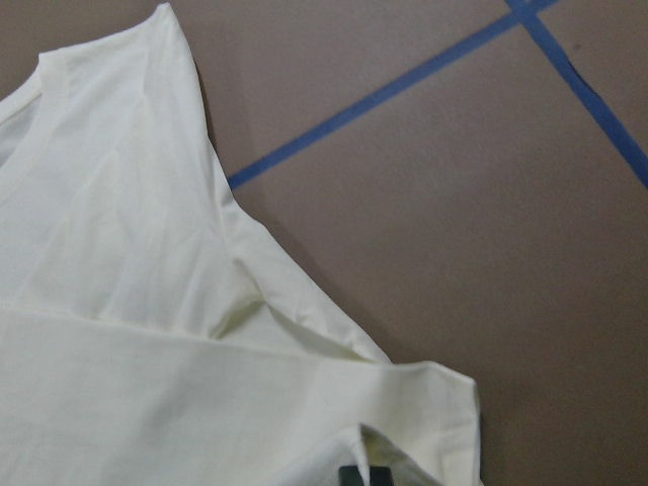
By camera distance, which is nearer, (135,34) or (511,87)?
(511,87)

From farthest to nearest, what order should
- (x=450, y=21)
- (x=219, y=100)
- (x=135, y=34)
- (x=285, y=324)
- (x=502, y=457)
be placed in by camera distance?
(x=135, y=34)
(x=219, y=100)
(x=450, y=21)
(x=285, y=324)
(x=502, y=457)

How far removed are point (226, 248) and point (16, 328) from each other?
168mm

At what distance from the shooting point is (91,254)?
327mm

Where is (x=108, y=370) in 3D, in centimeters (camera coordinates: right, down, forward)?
(-13.8, 8.2, 29.8)

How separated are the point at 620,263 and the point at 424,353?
0.364ft

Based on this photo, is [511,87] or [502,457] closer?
[502,457]

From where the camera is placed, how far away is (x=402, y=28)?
12.21 inches

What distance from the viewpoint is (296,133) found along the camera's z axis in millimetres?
312

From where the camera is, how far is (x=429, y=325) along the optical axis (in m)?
0.259

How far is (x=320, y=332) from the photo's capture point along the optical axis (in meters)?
0.270

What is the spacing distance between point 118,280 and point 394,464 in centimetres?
22.7

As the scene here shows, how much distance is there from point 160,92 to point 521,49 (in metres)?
0.252

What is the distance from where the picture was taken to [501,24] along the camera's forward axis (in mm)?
292

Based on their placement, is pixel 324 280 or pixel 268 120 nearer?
pixel 324 280

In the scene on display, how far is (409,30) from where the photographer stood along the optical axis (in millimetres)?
308

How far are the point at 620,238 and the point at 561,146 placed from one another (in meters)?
0.060

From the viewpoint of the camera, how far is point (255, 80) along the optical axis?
0.332 m

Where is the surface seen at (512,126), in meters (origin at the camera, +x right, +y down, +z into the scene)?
(0.110, -0.068, 0.274)

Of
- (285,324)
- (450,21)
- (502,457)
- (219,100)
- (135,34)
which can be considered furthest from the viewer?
(135,34)

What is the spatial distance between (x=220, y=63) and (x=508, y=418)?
299mm

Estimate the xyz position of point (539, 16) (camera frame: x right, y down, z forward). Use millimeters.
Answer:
(131, -138, 286)

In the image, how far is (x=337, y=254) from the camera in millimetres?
283
